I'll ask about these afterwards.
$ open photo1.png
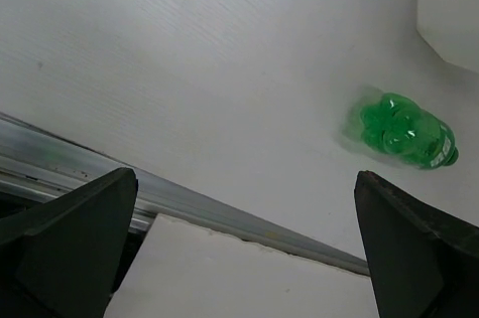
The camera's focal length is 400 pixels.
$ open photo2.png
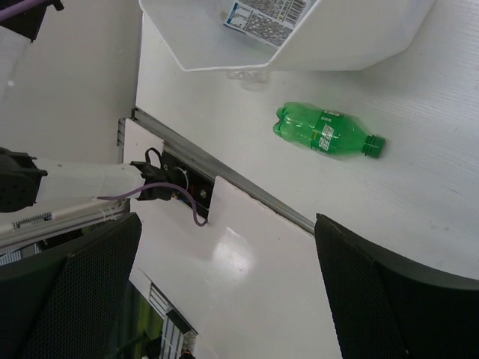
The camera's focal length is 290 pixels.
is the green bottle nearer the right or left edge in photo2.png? Right
